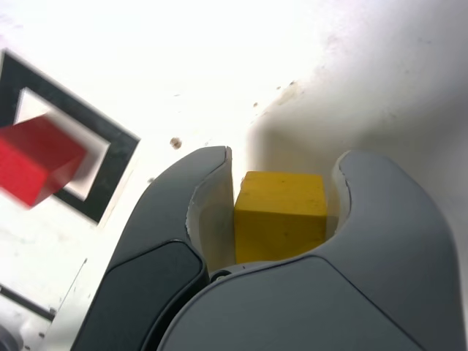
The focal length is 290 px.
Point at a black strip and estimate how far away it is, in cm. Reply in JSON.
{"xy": [26, 306], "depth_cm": 33.2}
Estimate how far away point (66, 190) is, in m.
0.235
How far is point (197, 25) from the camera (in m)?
0.158
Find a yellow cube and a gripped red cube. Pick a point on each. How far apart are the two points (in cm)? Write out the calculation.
Yellow cube: at (280, 210), depth ≈ 11.9 cm
Gripped red cube: at (41, 159), depth ≈ 18.1 cm
Gap in the image plane ≈ 14.4 cm
Depth gap = 18.1 - 11.9 = 6.2 cm
Straight-line distance = √(gap in the image plane² + depth gap²) = √(14.4² + 6.2²) = 15.7 cm
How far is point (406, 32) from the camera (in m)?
0.140
